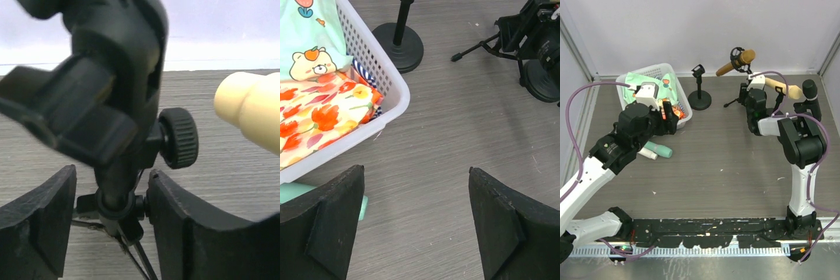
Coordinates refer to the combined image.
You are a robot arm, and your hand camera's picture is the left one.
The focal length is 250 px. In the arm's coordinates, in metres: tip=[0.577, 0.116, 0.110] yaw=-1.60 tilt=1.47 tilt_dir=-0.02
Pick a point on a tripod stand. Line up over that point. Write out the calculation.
Tripod stand: at (123, 58)
Going straight down, the gripper lands at: (113, 218)
Error right in the picture ≈ 0.005 m
Error up in the picture ≈ -0.031 m (measured parallel to the ground, though from here the point appears above the landing spot)
Picture right, in the arm's axes = (cos(yaw), sin(yaw)) = (cos(-1.60), sin(-1.60)) = (-0.029, -1.000)
Picture up, in the arm's axes = (-sin(yaw), cos(yaw)) = (1.000, -0.029)
Move = error right · picture right + error up · picture up = 0.005 · (-0.029, -1.000) + (-0.031) · (1.000, -0.029) = (-0.031, -0.004) m
Target = tip + move = (0.577, 0.116) + (-0.031, -0.004) = (0.546, 0.112) m
Distance to move = √((-0.031)² + (-0.004)²) = 0.031 m
Already lined up (within 0.02 m)? 0.031 ≥ 0.02, so no
